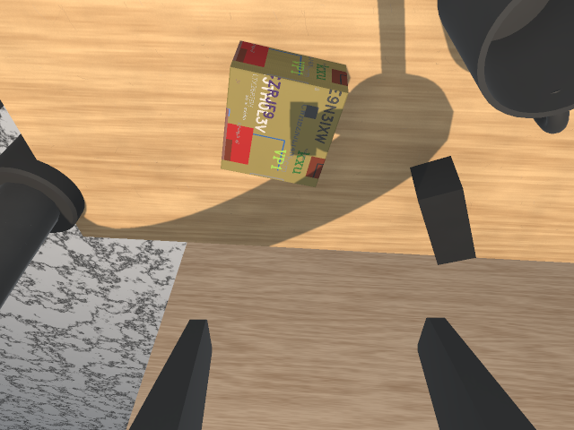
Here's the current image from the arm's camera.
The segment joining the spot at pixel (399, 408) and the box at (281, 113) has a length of 56.0 centimetres.
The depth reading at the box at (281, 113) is 25.3 centimetres.
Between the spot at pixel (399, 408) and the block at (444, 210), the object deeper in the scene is the spot at pixel (399, 408).
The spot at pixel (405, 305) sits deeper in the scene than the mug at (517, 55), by 51.9 centimetres.
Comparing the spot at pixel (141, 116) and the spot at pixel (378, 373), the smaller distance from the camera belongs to the spot at pixel (141, 116).
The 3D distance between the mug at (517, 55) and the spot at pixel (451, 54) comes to 4.3 centimetres.
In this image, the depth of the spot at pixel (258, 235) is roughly 41.0 centimetres.
